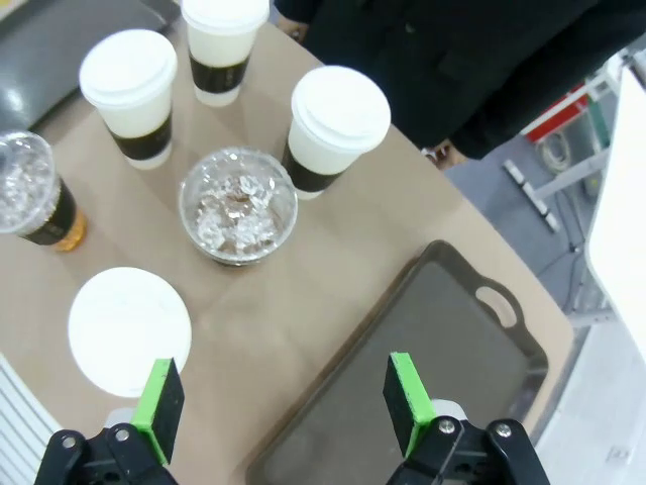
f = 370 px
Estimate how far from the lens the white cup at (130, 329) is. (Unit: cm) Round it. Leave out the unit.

22

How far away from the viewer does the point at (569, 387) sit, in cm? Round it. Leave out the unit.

161

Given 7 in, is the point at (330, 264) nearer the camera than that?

Nope

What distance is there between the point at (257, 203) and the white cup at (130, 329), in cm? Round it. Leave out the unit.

13

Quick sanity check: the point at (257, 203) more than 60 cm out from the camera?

Nope

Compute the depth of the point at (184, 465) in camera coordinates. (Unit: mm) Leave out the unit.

339

